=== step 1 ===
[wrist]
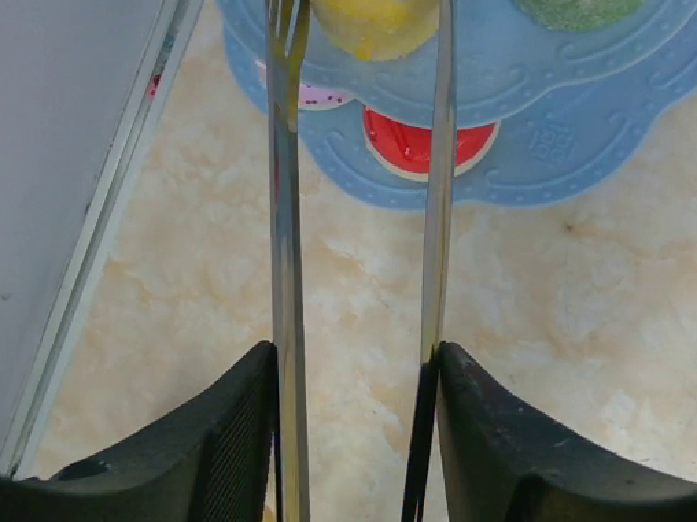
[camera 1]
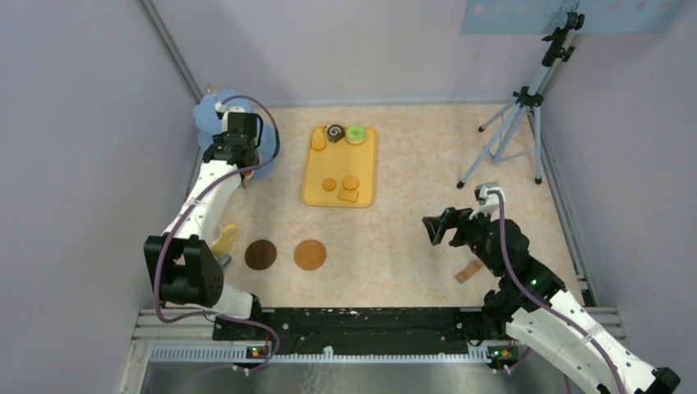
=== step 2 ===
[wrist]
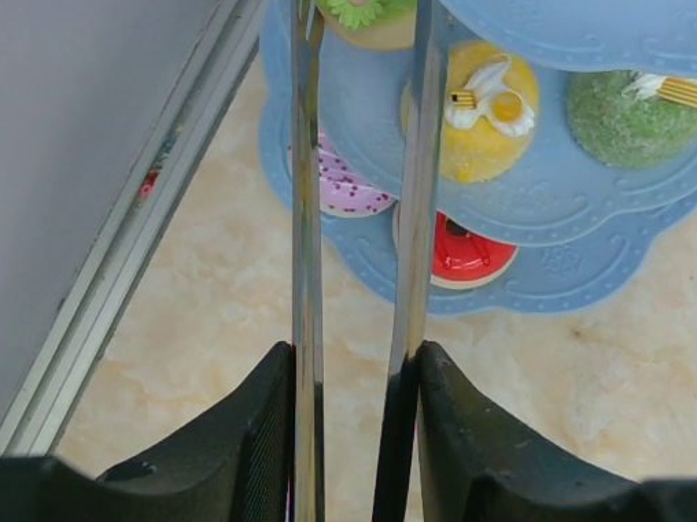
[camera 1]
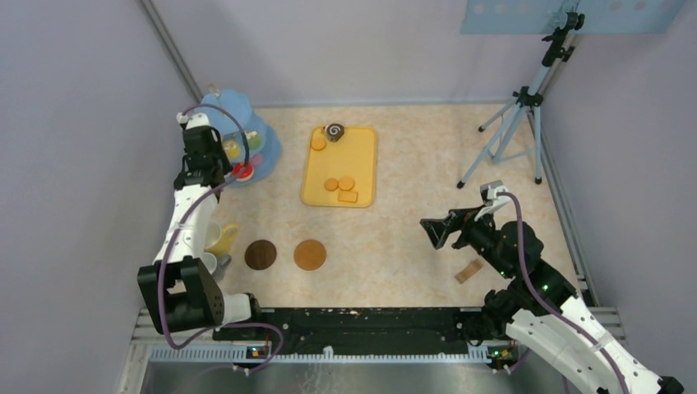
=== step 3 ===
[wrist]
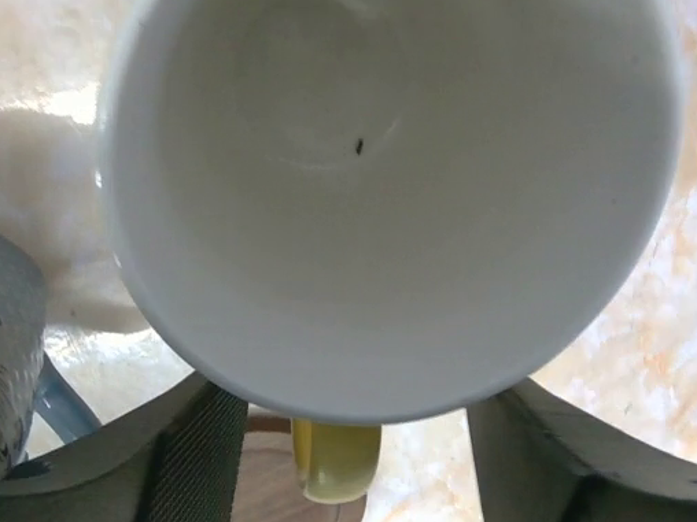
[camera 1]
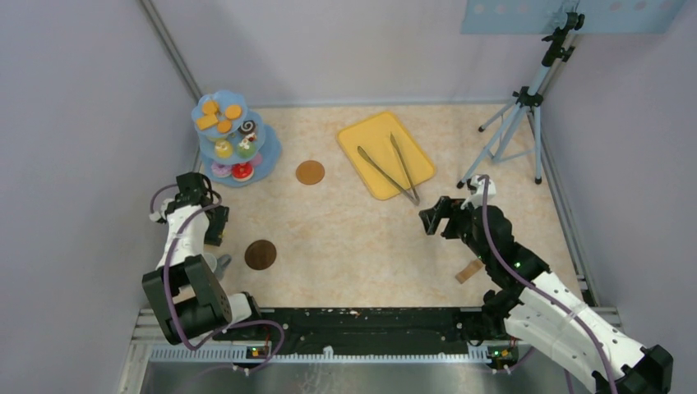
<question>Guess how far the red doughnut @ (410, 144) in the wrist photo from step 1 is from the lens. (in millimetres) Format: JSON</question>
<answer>{"value_mm": 280}</answer>
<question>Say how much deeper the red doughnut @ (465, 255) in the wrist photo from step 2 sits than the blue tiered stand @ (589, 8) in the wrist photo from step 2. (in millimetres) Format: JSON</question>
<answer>{"value_mm": 160}</answer>
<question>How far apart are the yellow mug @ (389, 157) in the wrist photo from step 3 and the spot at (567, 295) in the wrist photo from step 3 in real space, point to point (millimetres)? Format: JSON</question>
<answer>{"value_mm": 68}</answer>
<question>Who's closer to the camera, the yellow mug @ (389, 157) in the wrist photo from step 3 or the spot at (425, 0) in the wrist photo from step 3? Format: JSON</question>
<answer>{"value": "spot at (425, 0) in the wrist photo from step 3"}</answer>
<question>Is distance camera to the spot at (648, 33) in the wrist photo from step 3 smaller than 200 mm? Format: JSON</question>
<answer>{"value": true}</answer>
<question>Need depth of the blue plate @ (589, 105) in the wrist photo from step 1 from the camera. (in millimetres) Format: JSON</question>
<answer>{"value_mm": 288}</answer>
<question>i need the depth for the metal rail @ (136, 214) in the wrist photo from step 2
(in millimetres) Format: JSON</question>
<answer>{"value_mm": 371}</answer>
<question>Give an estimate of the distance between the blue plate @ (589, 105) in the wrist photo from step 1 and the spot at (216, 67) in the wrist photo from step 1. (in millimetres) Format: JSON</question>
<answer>{"value_mm": 207}</answer>
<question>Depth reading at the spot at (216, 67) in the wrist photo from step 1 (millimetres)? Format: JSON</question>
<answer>{"value_mm": 349}</answer>
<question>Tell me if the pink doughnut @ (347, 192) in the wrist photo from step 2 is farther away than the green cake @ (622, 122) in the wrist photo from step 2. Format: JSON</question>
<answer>{"value": true}</answer>
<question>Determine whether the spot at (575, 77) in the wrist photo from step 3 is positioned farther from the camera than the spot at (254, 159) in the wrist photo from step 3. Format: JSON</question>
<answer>{"value": false}</answer>
